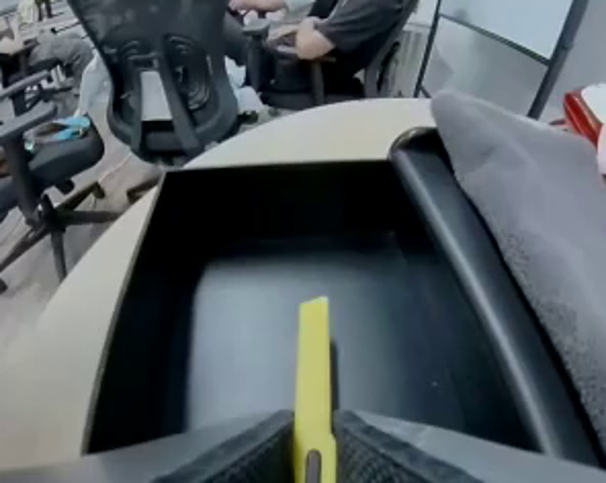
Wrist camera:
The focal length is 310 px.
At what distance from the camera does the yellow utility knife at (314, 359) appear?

Approx. 12.3 cm

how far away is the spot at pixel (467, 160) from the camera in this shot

Approx. 12.6 cm

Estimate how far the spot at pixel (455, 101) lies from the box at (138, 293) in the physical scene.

Approx. 16.9 cm

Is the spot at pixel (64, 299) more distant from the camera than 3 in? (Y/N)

Y

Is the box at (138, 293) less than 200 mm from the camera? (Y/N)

Y

